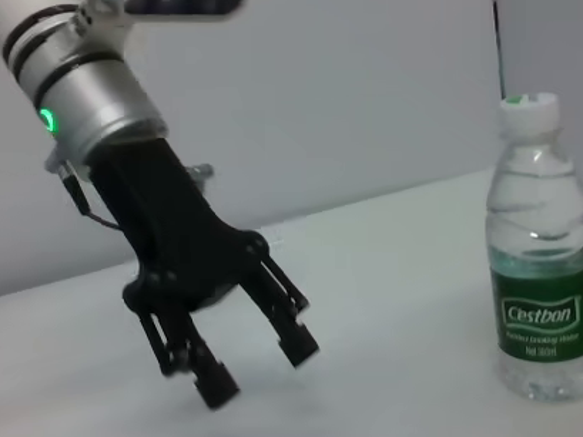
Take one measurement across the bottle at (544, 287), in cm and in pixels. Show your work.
Actual size ~ 18.2 cm
Endpoints: (527, 96), (555, 401)
Apparent size = sqrt((555 - 527)**2 + (401 - 96)**2) = 306 px
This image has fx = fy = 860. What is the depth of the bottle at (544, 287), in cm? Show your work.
Depth = focal length * actual size / apparent size = 860 * 18.2 / 306 = 51.2 cm
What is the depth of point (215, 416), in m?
0.564
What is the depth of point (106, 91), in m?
0.451
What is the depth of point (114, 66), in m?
0.466
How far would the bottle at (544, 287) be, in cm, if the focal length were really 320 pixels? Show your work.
Depth = focal length * actual size / apparent size = 320 * 18.2 / 306 = 19.0 cm
